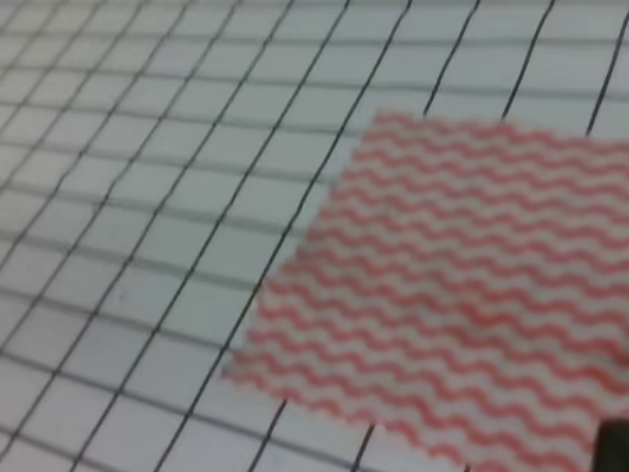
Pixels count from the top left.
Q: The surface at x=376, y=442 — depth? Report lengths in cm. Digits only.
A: 37.3
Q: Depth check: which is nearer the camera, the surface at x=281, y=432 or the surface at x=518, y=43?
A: surface at x=281, y=432
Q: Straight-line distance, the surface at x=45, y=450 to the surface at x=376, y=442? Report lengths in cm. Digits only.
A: 17.8
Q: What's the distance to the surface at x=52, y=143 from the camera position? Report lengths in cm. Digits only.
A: 58.9
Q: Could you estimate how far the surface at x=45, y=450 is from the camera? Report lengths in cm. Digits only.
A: 43.3
